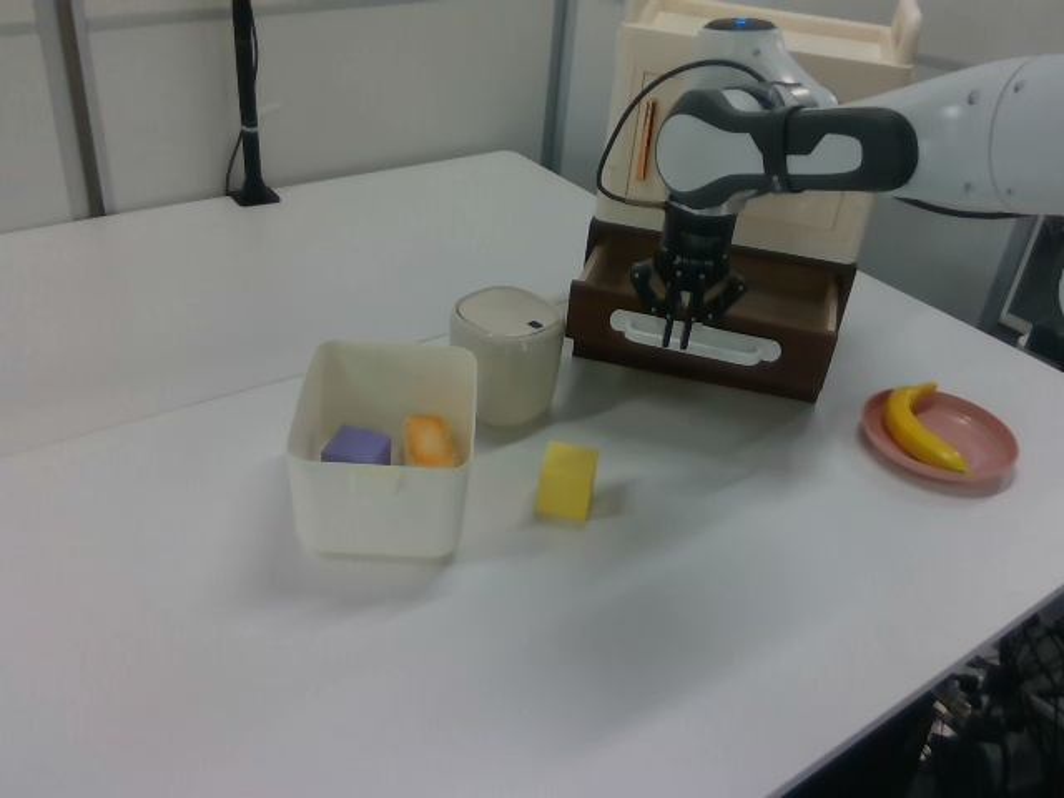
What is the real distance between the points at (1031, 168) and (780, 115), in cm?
19.4
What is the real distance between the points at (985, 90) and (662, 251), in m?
0.426
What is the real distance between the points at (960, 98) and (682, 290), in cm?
43.0
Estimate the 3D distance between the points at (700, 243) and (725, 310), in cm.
10.2
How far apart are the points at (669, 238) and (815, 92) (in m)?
0.219
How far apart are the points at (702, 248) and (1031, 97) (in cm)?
41.0
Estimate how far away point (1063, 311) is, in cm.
62.5
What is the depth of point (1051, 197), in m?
0.675
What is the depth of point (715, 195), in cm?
86.7
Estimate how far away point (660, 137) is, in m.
0.886
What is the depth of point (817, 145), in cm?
76.8
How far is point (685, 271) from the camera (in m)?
1.091
